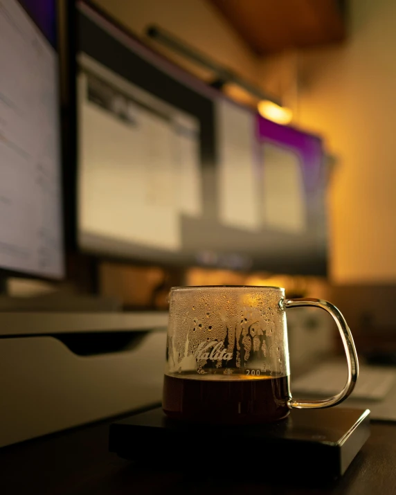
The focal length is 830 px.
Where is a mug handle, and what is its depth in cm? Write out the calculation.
Location: (346, 347)
Edges: (321, 299), (334, 404)
Span in pixels = sqrt((334 - 321)^2 + (404 - 299)^2) = 106 px
Actual span ≈ 7.0 cm
Distance from the camera = focal length * actual span / span in pixels = 830 * 7.0 / 106 = 54.8 cm
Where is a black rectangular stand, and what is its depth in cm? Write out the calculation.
Location: (246, 443)
Edges: (109, 443), (365, 441)
Span in pixels = sqrt((365 - 109)^2 + (443 - 441)^2) = 256 px
Actual span ≈ 16.1 cm
Distance from the camera = focal length * actual span / span in pixels = 830 * 16.1 / 256 = 52.2 cm
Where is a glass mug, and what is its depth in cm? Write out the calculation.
Location: (237, 355)
Edges: (167, 355), (356, 356)
Span in pixels = sqrt((356 - 167)^2 + (356 - 355)^2) = 189 px
Actual span ≈ 12.5 cm
Distance from the camera = focal length * actual span / span in pixels = 830 * 12.5 / 189 = 54.9 cm
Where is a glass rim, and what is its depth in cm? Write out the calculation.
Location: (226, 286)
Edges: (170, 288), (284, 288)
Span in pixels = 284 - 170 = 114 px
Actual span ≈ 7.7 cm
Distance from the camera = focal length * actual span / span in pixels = 830 * 7.7 / 114 = 56.1 cm
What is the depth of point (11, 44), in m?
0.734
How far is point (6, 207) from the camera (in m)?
0.709
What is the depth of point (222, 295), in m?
0.549
